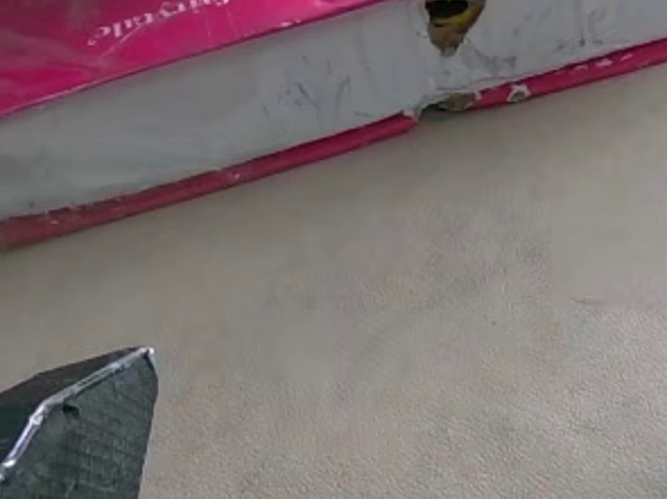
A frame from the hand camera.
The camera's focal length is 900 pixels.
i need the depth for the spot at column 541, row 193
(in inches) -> 5.7 inches
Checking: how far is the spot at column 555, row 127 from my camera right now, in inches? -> 6.0 inches
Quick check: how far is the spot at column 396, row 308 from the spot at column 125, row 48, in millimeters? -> 59 millimeters
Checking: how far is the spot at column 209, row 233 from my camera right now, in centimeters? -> 15.1 centimeters
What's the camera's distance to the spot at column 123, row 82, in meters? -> 0.139 meters
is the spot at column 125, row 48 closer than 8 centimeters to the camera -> No
